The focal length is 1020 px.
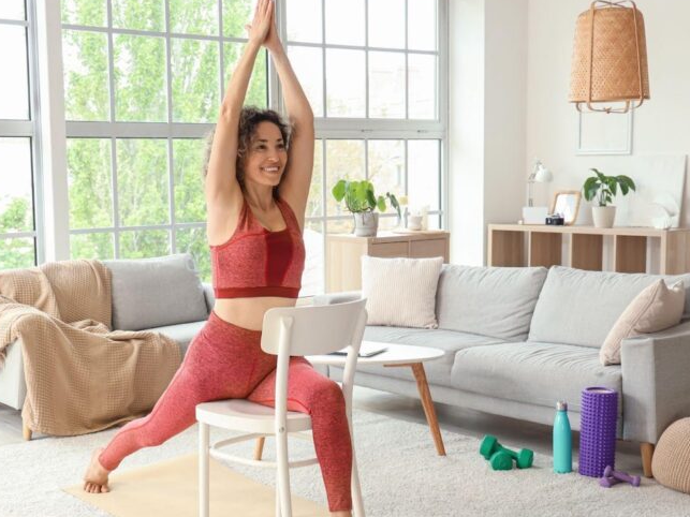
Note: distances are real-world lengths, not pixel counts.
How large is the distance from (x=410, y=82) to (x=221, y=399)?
5523 millimetres

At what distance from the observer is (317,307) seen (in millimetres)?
3000

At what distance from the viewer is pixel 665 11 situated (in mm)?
7646

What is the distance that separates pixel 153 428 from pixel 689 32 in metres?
5.55

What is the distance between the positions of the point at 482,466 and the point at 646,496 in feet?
2.29

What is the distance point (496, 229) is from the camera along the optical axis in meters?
8.32

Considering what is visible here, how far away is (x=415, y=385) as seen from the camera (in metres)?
5.01

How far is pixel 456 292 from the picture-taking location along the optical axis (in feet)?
18.3

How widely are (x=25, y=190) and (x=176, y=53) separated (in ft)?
4.73

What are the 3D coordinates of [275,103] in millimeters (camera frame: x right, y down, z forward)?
(-507, -1125, 7459)

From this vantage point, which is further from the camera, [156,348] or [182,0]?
[182,0]

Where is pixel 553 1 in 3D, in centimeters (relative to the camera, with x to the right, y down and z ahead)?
(169, -208, 843)

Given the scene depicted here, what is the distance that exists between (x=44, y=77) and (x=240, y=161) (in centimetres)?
319

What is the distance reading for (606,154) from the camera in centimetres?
808

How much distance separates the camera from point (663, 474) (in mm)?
3972

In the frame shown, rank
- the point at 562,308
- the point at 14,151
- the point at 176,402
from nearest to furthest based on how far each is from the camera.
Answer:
the point at 176,402
the point at 562,308
the point at 14,151

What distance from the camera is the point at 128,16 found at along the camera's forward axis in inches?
262

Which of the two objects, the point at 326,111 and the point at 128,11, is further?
the point at 326,111

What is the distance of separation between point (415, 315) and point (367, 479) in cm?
157

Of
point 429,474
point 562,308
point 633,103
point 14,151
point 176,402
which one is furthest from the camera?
point 633,103

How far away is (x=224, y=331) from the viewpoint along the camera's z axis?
331cm

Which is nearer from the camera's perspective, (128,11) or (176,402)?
(176,402)

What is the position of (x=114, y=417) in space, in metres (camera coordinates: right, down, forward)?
(-1.15, 0.79, 5.06)
